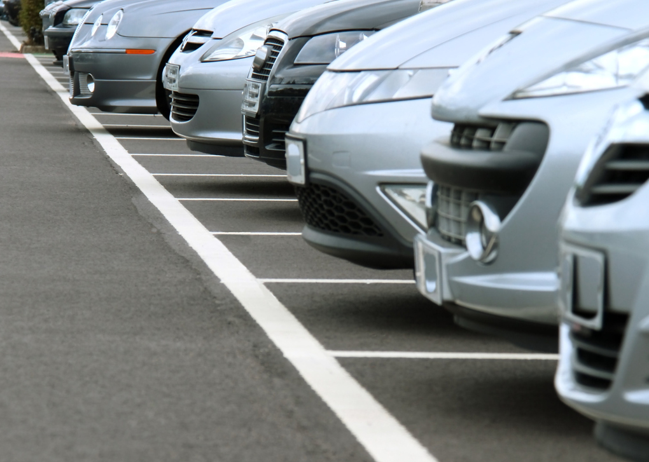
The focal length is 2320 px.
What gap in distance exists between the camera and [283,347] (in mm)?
8228

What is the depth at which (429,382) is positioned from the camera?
7.52m

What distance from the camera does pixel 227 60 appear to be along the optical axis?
1553cm

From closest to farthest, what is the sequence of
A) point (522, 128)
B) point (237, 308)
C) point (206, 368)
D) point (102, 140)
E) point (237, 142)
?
1. point (522, 128)
2. point (206, 368)
3. point (237, 308)
4. point (237, 142)
5. point (102, 140)

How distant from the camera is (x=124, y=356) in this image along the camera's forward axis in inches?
310

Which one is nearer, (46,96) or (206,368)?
(206,368)

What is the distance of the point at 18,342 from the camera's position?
26.7ft

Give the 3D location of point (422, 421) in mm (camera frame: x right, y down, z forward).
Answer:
(285, 552, 6724)

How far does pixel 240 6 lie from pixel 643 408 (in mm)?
12288

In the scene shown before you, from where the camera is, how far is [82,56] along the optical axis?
2126 centimetres

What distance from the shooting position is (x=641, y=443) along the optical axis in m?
4.65

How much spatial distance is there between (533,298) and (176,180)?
35.2 ft

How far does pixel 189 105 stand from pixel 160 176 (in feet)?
4.57

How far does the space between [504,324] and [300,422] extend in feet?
2.12

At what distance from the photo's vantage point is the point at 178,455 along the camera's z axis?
19.9 ft

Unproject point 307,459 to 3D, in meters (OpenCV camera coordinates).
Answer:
(-0.05, 0.59, 6.01)

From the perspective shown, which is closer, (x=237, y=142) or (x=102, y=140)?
(x=237, y=142)

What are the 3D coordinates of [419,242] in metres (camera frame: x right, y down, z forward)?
(0.29, 0.03, 7.01)

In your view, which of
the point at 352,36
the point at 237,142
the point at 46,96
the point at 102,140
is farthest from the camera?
the point at 46,96

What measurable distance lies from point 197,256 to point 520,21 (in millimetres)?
3596

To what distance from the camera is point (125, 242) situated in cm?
1205

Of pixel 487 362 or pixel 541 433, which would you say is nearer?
pixel 541 433

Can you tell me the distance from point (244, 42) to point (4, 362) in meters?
8.12
